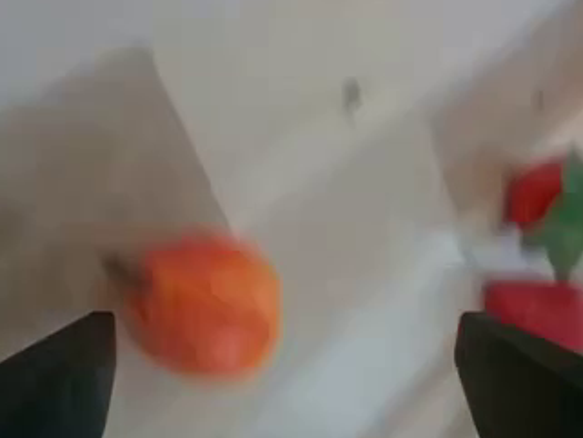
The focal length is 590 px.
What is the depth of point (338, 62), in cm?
14.9
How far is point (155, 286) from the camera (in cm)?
10.0
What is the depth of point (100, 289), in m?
0.12
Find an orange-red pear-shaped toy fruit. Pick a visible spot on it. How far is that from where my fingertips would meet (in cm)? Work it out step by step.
Where the fingertips would meet: pixel (297, 337), depth ≈ 11.0 cm
Orange-red pear-shaped toy fruit: pixel (200, 284), depth ≈ 10.4 cm
Ahead = object depth - fingertip depth = 10.4 - 11.0 = -0.6 cm
Right of the fingertips ≈ -1.8 cm
Down from the fingertips ≈ -1.0 cm
Distance = √(ahead² + right² + down²) = √((-0.6)² + (-1.8)² + (-1.0)²) = 2.1 cm
